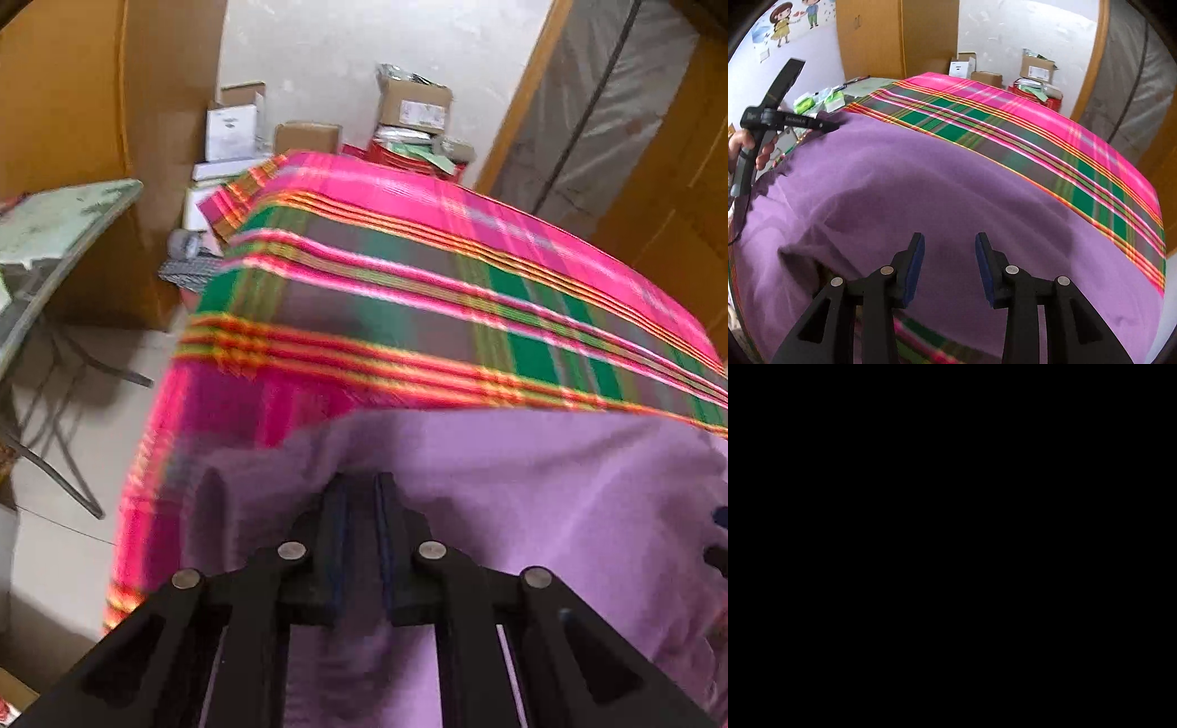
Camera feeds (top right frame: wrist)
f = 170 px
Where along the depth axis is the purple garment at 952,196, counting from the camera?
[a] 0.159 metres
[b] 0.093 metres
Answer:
a
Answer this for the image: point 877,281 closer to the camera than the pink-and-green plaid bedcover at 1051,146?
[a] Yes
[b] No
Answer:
a
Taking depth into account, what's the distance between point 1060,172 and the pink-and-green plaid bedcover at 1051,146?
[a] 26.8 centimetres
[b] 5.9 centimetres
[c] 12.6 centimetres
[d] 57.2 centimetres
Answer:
b
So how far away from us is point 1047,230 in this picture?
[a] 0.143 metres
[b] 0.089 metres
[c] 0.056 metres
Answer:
a
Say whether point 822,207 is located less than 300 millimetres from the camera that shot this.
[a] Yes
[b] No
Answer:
a
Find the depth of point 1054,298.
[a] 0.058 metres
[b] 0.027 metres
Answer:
a
